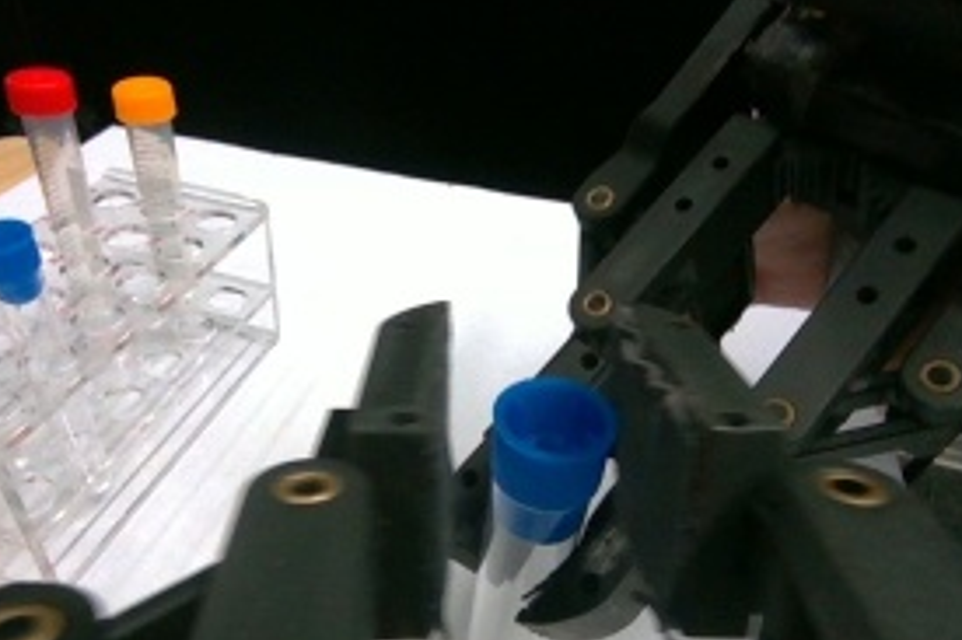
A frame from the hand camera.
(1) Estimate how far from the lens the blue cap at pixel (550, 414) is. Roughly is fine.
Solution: 11 centimeters
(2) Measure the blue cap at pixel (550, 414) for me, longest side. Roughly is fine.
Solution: 2 centimeters
